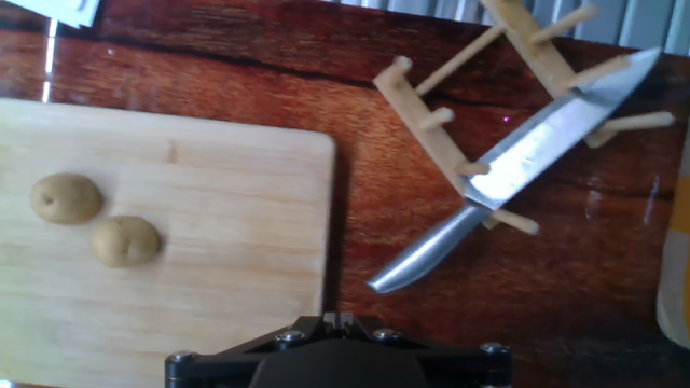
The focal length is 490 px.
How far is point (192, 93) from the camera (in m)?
0.416
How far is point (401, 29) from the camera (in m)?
0.414
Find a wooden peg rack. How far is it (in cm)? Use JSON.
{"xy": [528, 37], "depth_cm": 40.0}
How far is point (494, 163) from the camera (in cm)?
39.3
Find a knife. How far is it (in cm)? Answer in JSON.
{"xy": [537, 143], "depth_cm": 38.9}
